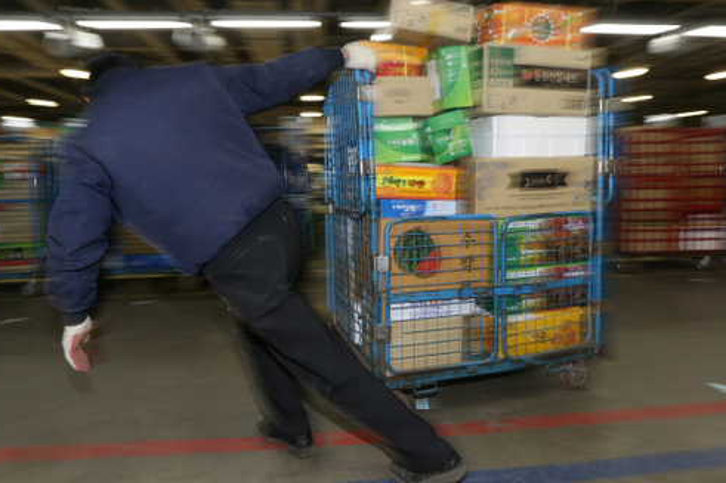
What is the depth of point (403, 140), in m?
3.189
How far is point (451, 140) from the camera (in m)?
3.037
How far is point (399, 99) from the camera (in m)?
3.057
